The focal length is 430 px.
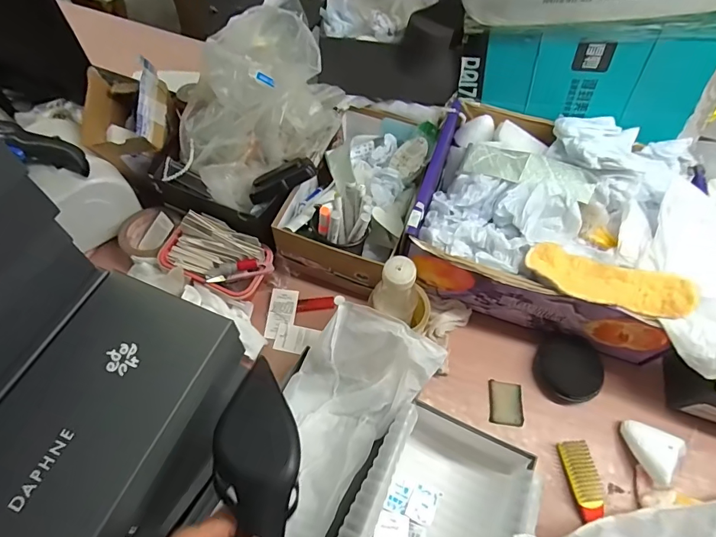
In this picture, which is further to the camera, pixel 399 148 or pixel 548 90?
pixel 399 148

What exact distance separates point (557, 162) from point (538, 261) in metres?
0.166

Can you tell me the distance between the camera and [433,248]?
0.579 metres

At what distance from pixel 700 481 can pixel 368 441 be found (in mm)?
453

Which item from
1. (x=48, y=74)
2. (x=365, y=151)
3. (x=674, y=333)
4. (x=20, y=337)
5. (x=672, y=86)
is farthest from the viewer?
(x=48, y=74)

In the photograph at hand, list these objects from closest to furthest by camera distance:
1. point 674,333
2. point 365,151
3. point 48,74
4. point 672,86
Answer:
point 674,333, point 672,86, point 365,151, point 48,74

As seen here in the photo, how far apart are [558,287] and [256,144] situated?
1.629ft

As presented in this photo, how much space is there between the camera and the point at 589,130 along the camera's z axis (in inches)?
25.42

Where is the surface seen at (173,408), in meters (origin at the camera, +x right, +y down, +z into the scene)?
(-0.181, 0.137, 0.422)

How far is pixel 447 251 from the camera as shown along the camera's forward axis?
59.4 cm

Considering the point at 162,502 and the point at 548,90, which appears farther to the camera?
the point at 548,90

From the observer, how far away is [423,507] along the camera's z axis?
54.4 centimetres

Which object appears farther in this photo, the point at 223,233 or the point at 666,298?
the point at 223,233

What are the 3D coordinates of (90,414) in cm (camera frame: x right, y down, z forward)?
(-26.0, 14.2, 41.8)

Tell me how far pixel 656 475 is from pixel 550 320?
0.750 feet

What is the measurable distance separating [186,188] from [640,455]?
79.2 cm

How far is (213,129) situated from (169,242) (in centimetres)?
19.1

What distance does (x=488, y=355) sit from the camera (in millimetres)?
656

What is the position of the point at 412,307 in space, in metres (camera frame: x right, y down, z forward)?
(0.074, 0.053, 0.578)

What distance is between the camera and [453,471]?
0.570 metres

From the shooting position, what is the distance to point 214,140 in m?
0.663

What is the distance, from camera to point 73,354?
44.6 cm

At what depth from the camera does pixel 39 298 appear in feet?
1.429
